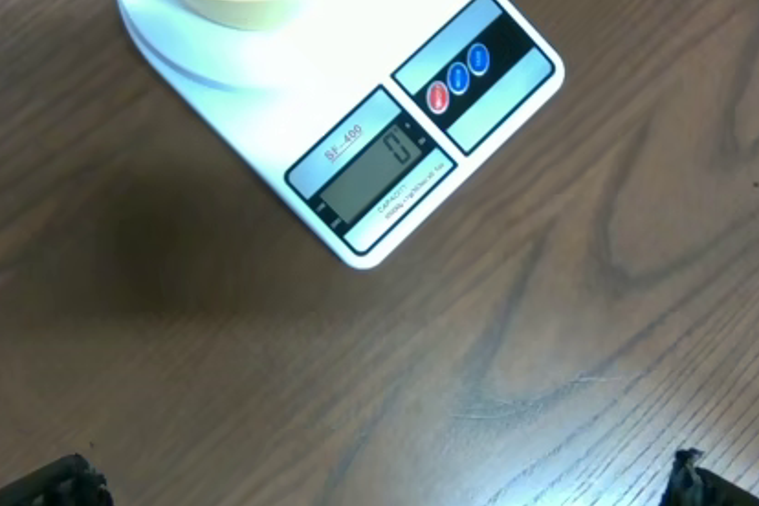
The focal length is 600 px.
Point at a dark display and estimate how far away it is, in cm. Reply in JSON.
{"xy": [393, 153], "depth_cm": 29.1}
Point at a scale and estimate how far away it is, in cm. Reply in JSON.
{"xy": [365, 99], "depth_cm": 29.0}
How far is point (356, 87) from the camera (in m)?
0.29
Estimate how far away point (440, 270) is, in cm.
30.3
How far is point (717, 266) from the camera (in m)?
0.30
